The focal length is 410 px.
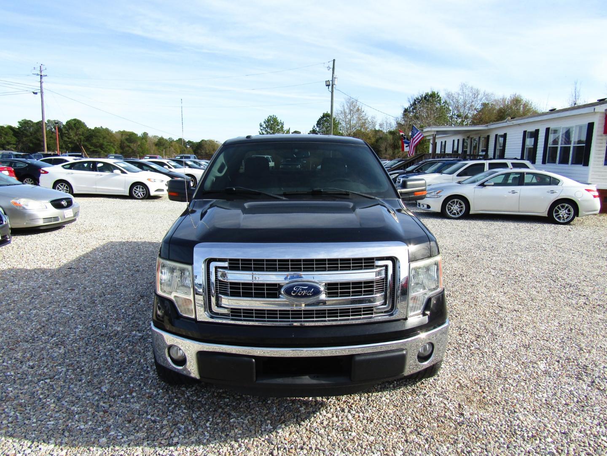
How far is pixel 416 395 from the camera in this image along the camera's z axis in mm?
2918

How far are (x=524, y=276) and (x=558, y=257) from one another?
176 cm

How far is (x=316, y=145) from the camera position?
3.86 metres

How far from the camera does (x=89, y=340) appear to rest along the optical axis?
3.67m

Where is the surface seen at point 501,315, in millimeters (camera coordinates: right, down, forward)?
(2118, 936, 4422)

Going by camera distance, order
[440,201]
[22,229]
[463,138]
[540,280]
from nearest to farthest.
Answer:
1. [540,280]
2. [22,229]
3. [440,201]
4. [463,138]

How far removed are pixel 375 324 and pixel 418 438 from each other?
778 mm

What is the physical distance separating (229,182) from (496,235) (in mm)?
7445

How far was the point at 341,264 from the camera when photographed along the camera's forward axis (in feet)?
7.41

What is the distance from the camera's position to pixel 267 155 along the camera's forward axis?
3723 millimetres

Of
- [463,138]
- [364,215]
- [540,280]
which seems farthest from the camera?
[463,138]

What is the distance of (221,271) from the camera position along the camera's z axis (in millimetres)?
2271

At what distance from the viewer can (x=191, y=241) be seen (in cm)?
237

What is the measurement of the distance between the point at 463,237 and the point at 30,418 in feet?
26.5

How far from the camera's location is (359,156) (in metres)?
3.85

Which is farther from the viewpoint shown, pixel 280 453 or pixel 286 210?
pixel 286 210

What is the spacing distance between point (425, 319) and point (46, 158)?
29270 millimetres

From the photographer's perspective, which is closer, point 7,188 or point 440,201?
point 7,188

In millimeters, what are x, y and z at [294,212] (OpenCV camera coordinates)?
(-60, -105, 2744)

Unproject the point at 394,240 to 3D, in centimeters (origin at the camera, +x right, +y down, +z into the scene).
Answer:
(52, 7, 235)

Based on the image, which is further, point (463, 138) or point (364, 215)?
point (463, 138)

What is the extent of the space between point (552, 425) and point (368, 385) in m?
1.29

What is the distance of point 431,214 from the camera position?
41.5 feet
